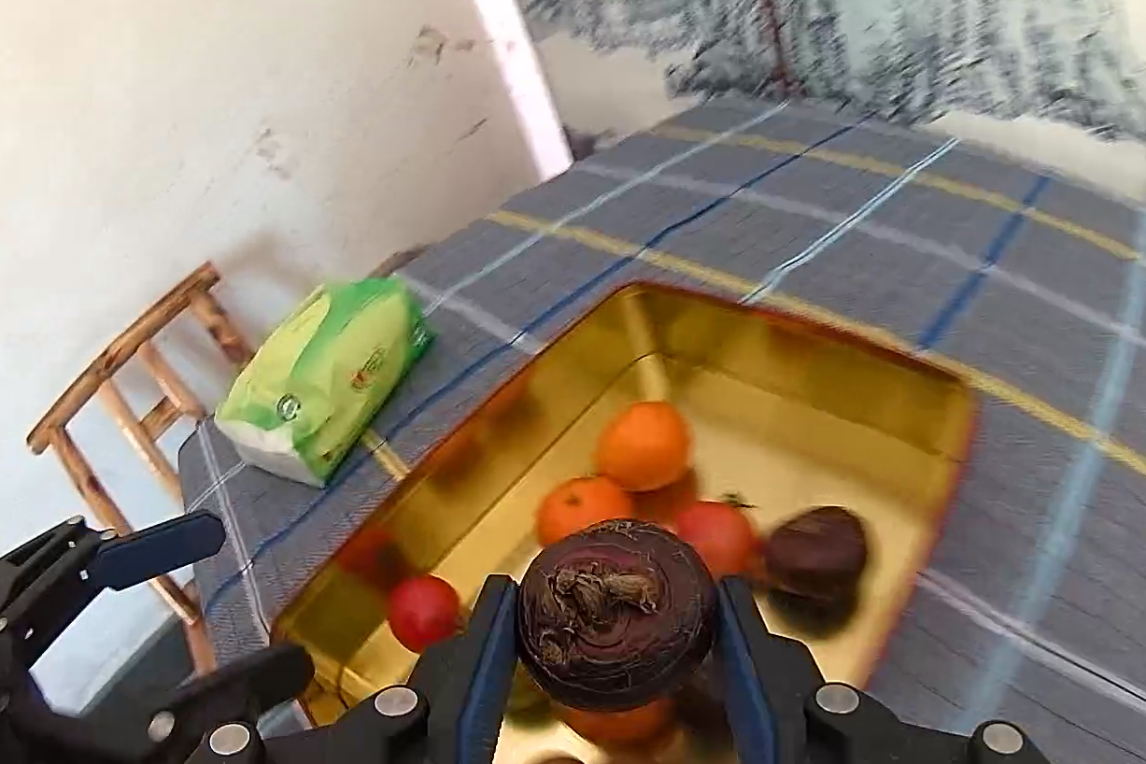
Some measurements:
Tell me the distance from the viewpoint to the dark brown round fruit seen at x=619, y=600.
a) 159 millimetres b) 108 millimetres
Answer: b
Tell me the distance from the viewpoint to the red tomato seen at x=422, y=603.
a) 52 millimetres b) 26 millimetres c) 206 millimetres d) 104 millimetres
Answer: c
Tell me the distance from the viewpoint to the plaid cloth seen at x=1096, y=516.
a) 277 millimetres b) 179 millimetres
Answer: b
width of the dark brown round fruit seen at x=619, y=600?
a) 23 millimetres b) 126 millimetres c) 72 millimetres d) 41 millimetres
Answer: d
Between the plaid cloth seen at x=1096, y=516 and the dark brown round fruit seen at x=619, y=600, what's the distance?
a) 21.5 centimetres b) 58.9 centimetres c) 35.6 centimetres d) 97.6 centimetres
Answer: a
